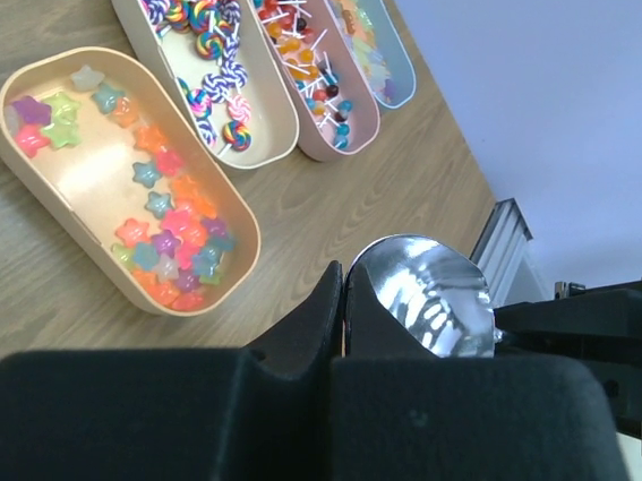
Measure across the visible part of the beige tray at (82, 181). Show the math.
Physical size: about 19.0 cm
Opposite edges: (30, 64), (231, 290)
Apparent size = sqrt((231 - 30)^2 + (290 - 64)^2) = 302 px
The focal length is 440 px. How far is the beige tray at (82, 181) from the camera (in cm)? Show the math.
Depth = focal length * physical size / apparent size = 440 * 19.0 / 302 = 27.7 cm
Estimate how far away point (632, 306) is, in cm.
19.5
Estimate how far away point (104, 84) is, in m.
0.32
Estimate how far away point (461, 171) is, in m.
0.69
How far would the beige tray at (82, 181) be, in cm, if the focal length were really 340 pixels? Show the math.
Depth = focal length * physical size / apparent size = 340 * 19.0 / 302 = 21.4 cm
